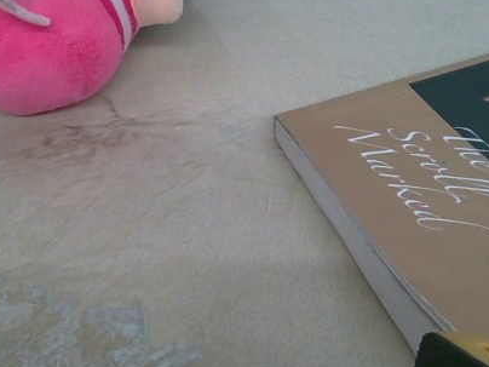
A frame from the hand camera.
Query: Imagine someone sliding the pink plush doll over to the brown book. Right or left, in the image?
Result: right
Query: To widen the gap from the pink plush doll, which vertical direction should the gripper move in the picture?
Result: down
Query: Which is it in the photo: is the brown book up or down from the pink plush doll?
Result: down
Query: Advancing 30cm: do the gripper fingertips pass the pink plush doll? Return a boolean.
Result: True
